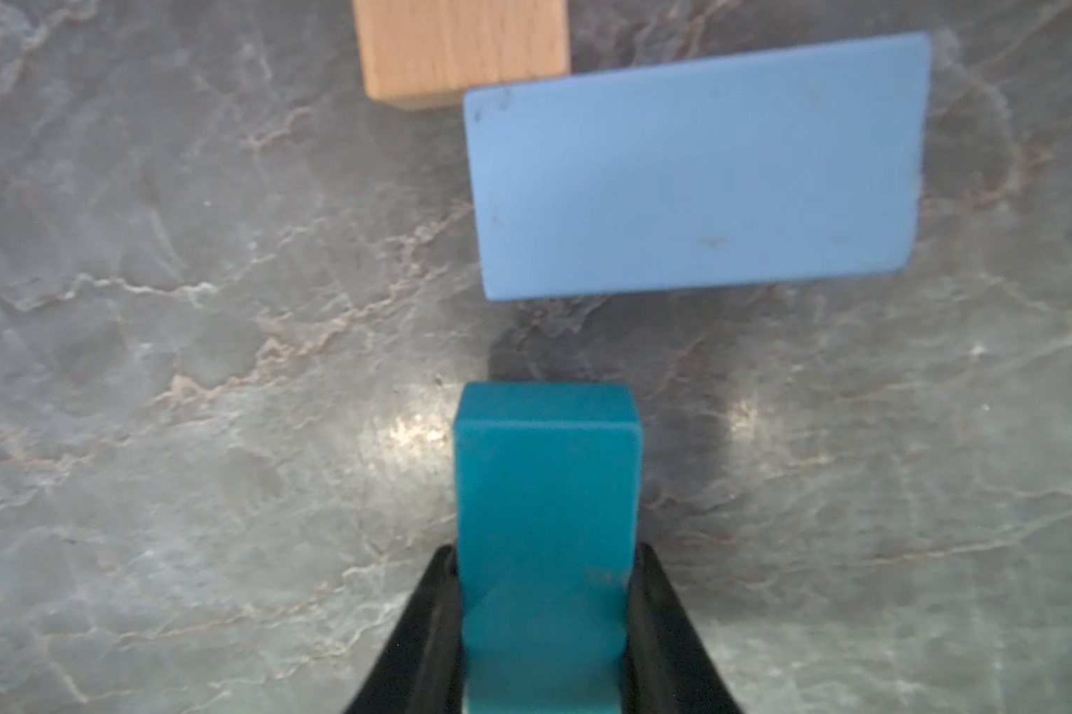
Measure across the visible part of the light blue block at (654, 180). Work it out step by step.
Actual size ≈ 6.0 cm
Edges: (474, 201), (922, 150)
Size in the image = √((922 − 474)² + (201 − 150)²) = 451 px
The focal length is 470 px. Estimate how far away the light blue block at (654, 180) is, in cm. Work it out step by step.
Depth = focal length × actual size ÷ size in the image = 470 × 6.0 ÷ 451 = 6.3 cm
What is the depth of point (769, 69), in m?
0.062
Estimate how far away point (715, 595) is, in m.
0.098
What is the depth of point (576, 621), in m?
0.082
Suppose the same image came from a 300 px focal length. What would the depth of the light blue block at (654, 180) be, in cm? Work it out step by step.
Depth = focal length × actual size ÷ size in the image = 300 × 6.0 ÷ 451 = 4.0 cm
